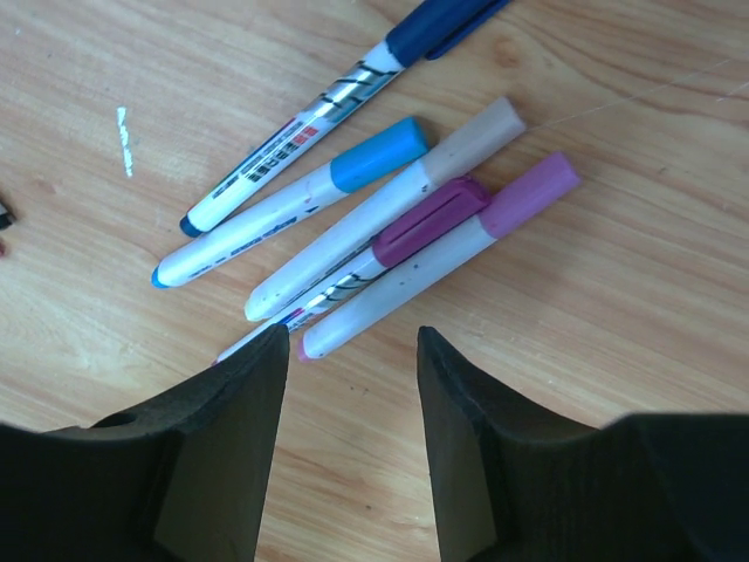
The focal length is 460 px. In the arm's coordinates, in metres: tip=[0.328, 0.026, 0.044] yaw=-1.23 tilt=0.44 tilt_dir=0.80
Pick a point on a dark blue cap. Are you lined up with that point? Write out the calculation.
Dark blue cap: at (439, 24)
Where the gripper would land: (365, 305)
Gap right in the picture ≈ 0.021 m
Gap up in the picture ≈ 0.091 m
Picture right, in the arm's axes = (cos(yaw), sin(yaw)) = (cos(-1.23), sin(-1.23)) = (0.334, -0.942)
Picture up, in the arm's axes = (-sin(yaw), cos(yaw)) = (0.942, 0.334)
Move = gap right × picture right + gap up × picture up = 0.021 × (0.334, -0.942) + 0.091 × (0.942, 0.334) = (0.093, 0.011) m
Goal = tip + move = (0.328, 0.026) + (0.093, 0.011) = (0.421, 0.037) m
Distance to move = √(0.093² + 0.011²) = 0.094 m
Lined up (within 0.02 m)? 0.094 ≥ 0.02, so no
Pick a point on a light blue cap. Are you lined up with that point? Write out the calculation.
Light blue cap: at (377, 153)
Where the gripper would land: (365, 305)
Gap right in the picture ≈ 0.005 m
Gap up in the picture ≈ 0.056 m
Picture right, in the arm's axes = (cos(yaw), sin(yaw)) = (cos(-1.23), sin(-1.23)) = (0.334, -0.942)
Picture up, in the arm's axes = (-sin(yaw), cos(yaw)) = (0.942, 0.334)
Move = gap right × picture right + gap up × picture up = 0.005 × (0.334, -0.942) + 0.056 × (0.942, 0.334) = (0.054, 0.014) m
Goal = tip + move = (0.328, 0.026) + (0.054, 0.014) = (0.382, 0.040) m
Distance to move = √(0.054² + 0.014²) = 0.056 m
Lined up (within 0.02 m)? 0.056 ≥ 0.02, so no
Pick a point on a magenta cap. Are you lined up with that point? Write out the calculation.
Magenta cap: at (432, 218)
Where the gripper would land: (365, 305)
Gap right in the picture ≈ 0.022 m
Gap up in the picture ≈ 0.036 m
Picture right, in the arm's axes = (cos(yaw), sin(yaw)) = (cos(-1.23), sin(-1.23)) = (0.334, -0.942)
Picture up, in the arm's axes = (-sin(yaw), cos(yaw)) = (0.942, 0.334)
Move = gap right × picture right + gap up × picture up = 0.022 × (0.334, -0.942) + 0.036 × (0.942, 0.334) = (0.041, -0.009) m
Goal = tip + move = (0.328, 0.026) + (0.041, -0.009) = (0.369, 0.017) m
Distance to move = √(0.041² + (-0.009)²) = 0.042 m
Lined up (within 0.02 m)? 0.042 ≥ 0.02, so no
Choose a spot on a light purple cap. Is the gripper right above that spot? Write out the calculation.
Light purple cap: at (529, 193)
Where the gripper would land: (365, 305)
Gap right in the picture ≈ 0.051 m
Gap up in the picture ≈ 0.046 m
Picture right, in the arm's axes = (cos(yaw), sin(yaw)) = (cos(-1.23), sin(-1.23)) = (0.334, -0.942)
Picture up, in the arm's axes = (-sin(yaw), cos(yaw)) = (0.942, 0.334)
Move = gap right × picture right + gap up × picture up = 0.051 × (0.334, -0.942) + 0.046 × (0.942, 0.334) = (0.060, -0.033) m
Goal = tip + move = (0.328, 0.026) + (0.060, -0.033) = (0.388, -0.007) m
Distance to move = √(0.060² + (-0.033)²) = 0.068 m
Lined up (within 0.02 m)? 0.068 ≥ 0.02, so no
